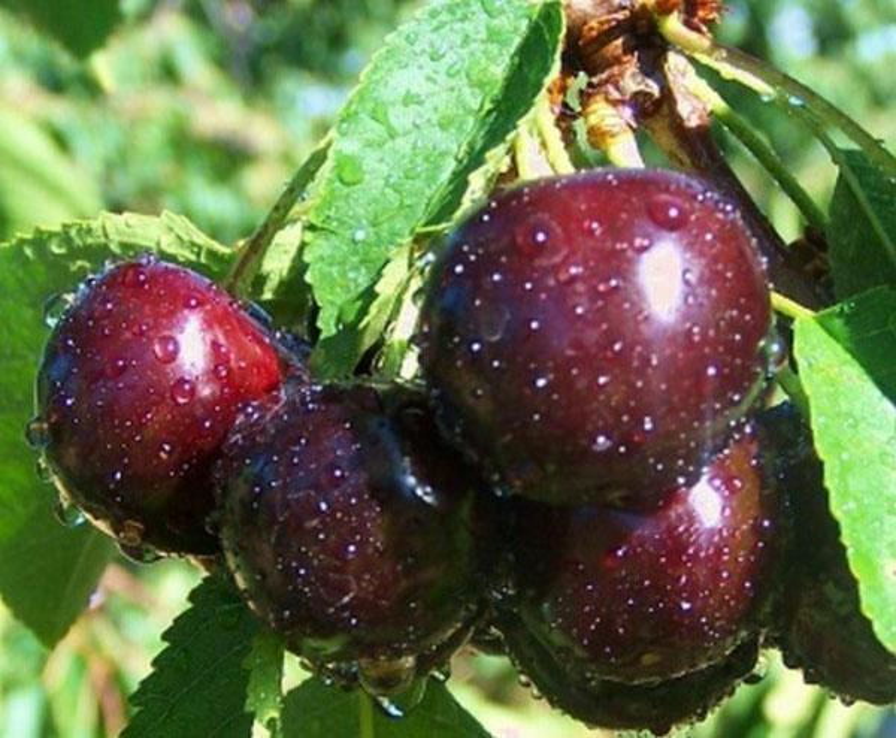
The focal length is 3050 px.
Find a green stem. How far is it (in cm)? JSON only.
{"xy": [274, 224], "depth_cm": 23.6}
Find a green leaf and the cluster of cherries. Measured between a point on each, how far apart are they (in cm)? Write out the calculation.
Green leaf: pixel (854, 448), depth ≈ 21.0 cm
Cluster of cherries: pixel (486, 463), depth ≈ 20.3 cm
Difference across the image ≈ 2.6 cm
Depth difference = 21.0 - 20.3 = 0.7 cm
Distance = √(difference across the image² + depth difference²) = √(2.6² + 0.7²) = 2.7 cm
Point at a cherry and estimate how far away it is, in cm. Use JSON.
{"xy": [596, 332], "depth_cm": 19.9}
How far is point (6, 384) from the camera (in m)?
0.276
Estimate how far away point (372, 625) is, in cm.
20.7
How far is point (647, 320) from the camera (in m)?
0.199
